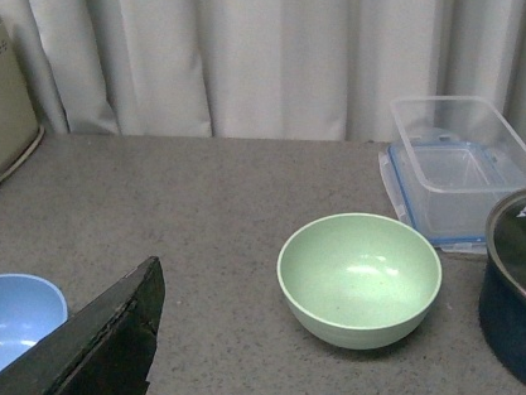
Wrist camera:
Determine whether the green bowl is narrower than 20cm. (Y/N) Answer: Y
